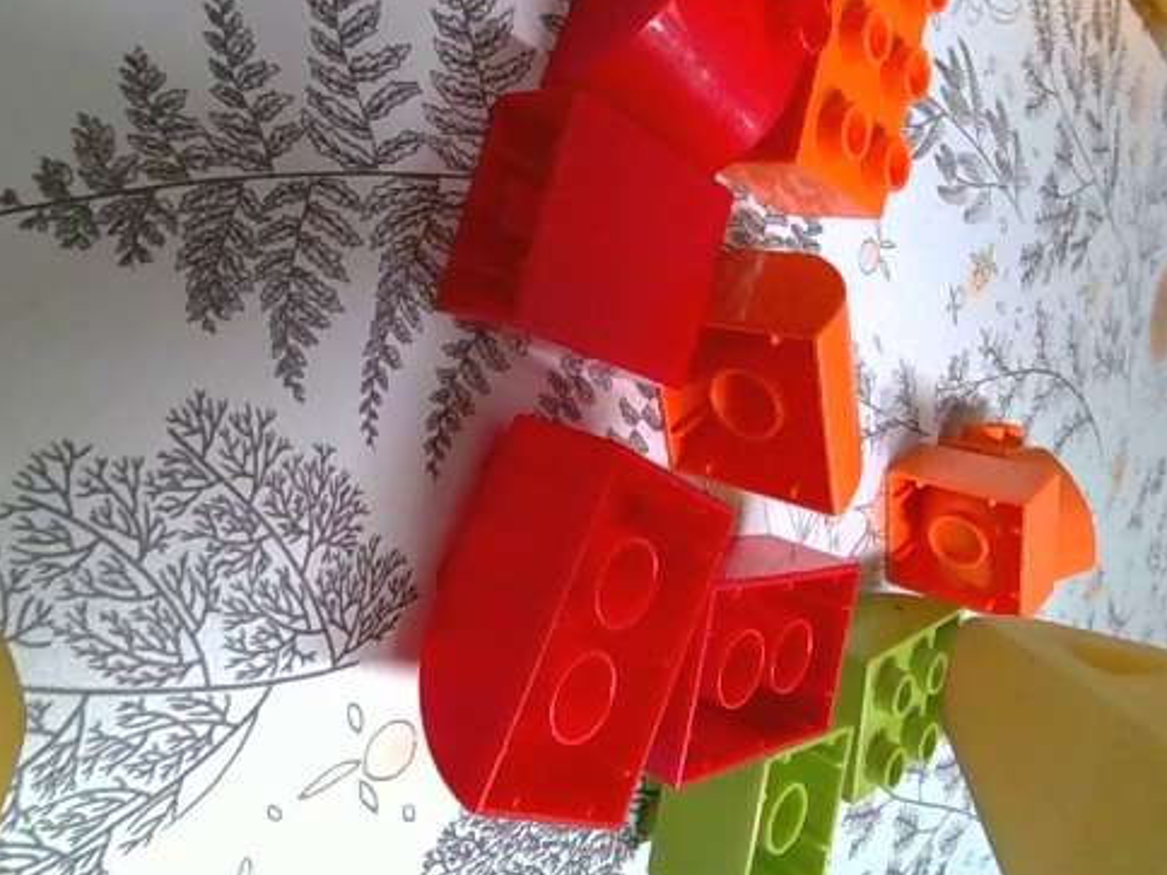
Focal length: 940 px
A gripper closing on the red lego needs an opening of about 3.6 cm.
